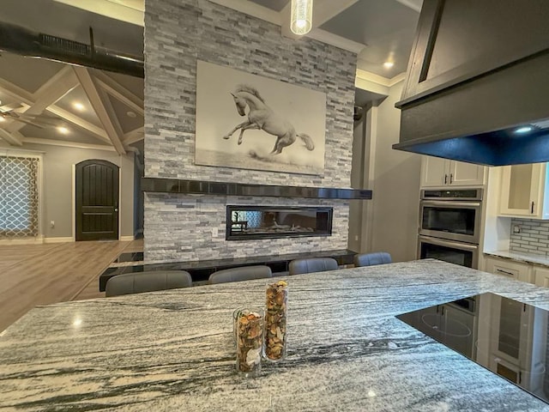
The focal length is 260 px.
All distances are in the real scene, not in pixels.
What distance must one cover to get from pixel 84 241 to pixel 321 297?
726 cm

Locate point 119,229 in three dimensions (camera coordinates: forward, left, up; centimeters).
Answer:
(686, 414, -63)

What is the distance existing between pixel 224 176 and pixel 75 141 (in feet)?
18.3

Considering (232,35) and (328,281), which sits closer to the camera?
(328,281)

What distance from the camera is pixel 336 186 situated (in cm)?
375

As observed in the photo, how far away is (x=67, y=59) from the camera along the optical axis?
2.70m

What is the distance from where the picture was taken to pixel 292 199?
3.47m

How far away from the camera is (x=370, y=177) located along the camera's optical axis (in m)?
4.83

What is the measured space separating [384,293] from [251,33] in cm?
320

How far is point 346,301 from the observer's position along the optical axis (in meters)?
1.23

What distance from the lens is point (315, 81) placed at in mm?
3545

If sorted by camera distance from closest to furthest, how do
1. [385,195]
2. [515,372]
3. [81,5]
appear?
1. [515,372]
2. [81,5]
3. [385,195]

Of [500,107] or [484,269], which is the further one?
[484,269]

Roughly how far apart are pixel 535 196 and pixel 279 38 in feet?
10.9

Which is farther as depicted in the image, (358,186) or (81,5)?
(358,186)

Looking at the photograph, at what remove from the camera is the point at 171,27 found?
8.96 feet

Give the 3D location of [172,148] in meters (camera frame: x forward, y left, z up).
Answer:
(2.80, 1.11, 0.62)

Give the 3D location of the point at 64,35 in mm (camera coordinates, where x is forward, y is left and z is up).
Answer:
(3062, 2506, 2034)

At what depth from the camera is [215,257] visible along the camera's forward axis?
303 centimetres

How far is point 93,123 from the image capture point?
5.62 meters

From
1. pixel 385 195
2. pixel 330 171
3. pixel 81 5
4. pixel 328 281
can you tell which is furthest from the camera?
pixel 385 195

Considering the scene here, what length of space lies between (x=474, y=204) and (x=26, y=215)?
871 cm

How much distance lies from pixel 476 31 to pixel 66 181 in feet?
26.2
